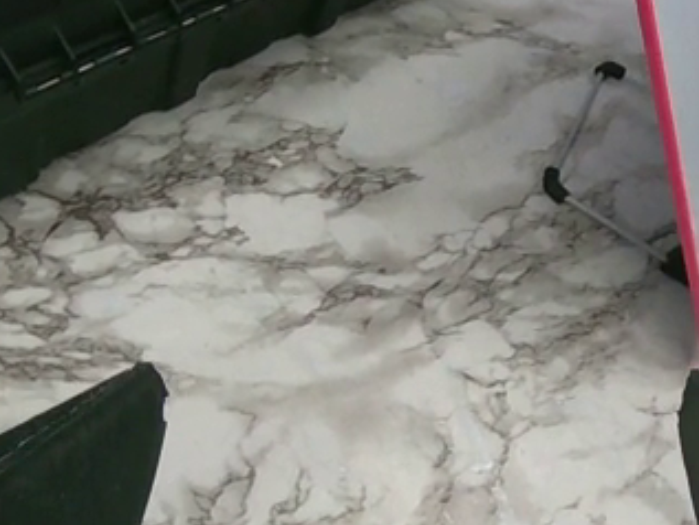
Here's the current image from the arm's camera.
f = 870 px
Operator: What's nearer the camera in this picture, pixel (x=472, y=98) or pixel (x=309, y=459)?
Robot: pixel (x=309, y=459)
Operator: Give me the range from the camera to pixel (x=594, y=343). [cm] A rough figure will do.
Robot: approximately 51 centimeters
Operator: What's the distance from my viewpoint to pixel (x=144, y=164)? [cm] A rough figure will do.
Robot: approximately 49 centimeters
